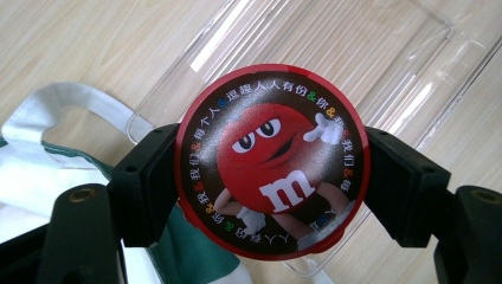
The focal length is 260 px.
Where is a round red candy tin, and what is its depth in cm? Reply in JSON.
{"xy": [272, 150], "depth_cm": 7.3}
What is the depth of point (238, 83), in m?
0.07
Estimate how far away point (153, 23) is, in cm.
24.9
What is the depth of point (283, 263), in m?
0.24
